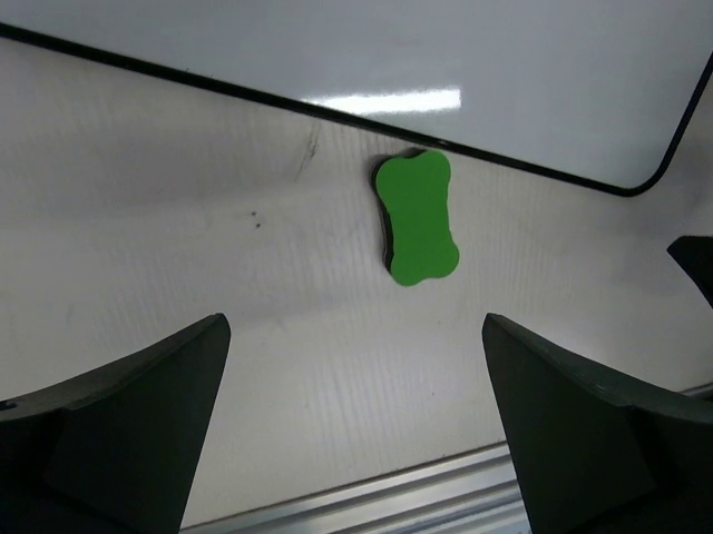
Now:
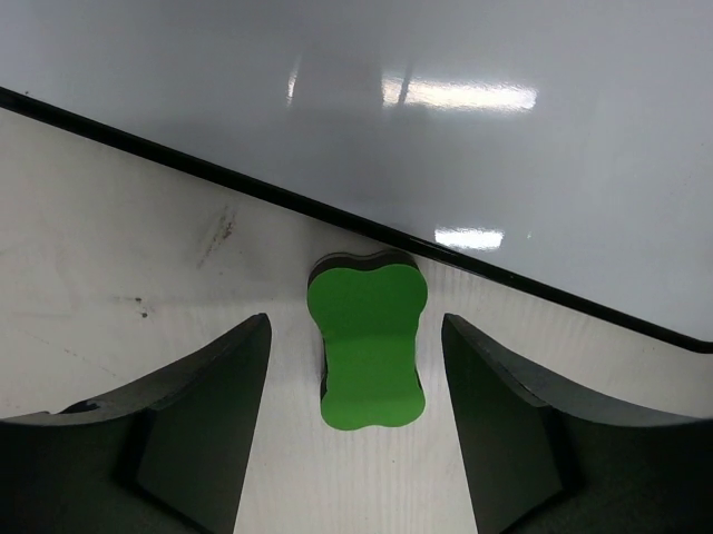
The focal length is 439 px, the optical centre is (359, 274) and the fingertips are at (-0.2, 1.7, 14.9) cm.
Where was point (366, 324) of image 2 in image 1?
[413, 200]
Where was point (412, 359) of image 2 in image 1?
[447, 220]
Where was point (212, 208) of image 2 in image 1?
[302, 136]
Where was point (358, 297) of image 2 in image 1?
[406, 180]
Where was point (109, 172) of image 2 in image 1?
[233, 120]
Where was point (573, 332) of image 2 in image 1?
[543, 196]
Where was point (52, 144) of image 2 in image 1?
[196, 102]
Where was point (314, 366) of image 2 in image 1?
[376, 248]
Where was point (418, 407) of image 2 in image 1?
[455, 258]
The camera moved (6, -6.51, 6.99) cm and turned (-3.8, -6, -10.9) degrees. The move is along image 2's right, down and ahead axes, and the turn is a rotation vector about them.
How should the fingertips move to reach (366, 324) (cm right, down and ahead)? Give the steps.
Same point in image 1: (413, 200)
Lens distortion: small
Corrected for the turn = (413, 200) rotated by (3.8, 6, 10.9) degrees = (478, 184)
Parallax in y = 184 - 324 = -140 px
Pixels from centre = 184 - 274 = -90 px
Depth = (focal length * move down - pixels from centre * move ahead) / parallax = (439 * (-6.51) - (-90) * 6.99) / (-140) = (-2857.89 - (-629.1)) / (-140) = -2228.79 / (-140) = 15.9 cm
Right of the camera = (x - centre x) * depth / focal length = (366 - 359) * 15.9 / 439 = 0.3 cm
Down from the camera = (y - centre y) * depth / focal length = (324 - 274) * 15.9 / 439 = 1.8 cm
From the fingertips = (right, down, depth) - fingertips = (0.3, 1.8, 15.9) - (-0.2, 1.7, 14.9) = (0.5, 0.1, 1.0) cm
Would the fingertips close on that exact spot? maybe
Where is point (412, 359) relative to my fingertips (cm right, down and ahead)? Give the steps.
Same point in image 1: (447, 220)
Lens distortion: small
Corrected for the turn = (447, 220) rotated by (3.8, 6, 10.9) degrees = (509, 211)
Parallax in y = 211 - 359 = -148 px
Pixels from centre = 211 - 274 = -63 px
Depth = (focal length * move down - pixels from centre * move ahead) / parallax = (439 * (-6.51) - (-63) * 6.99) / (-148) = (-2857.89 - (-440.37)) / (-148) = -2417.52 / (-148) = 16.3 cm
Right of the camera = (x - centre x) * depth / focal length = (412 - 359) * 16.3 / 439 = 2.0 cm
Down from the camera = (y - centre y) * depth / focal length = (359 - 274) * 16.3 / 439 = 3.2 cm
From the fingertips = (right, down, depth) - fingertips = (2.0, 3.2, 16.3) - (-0.2, 1.7, 14.9) = (2.2, 1.5, 1.4) cm
Would the fingertips close on that exact spot? no
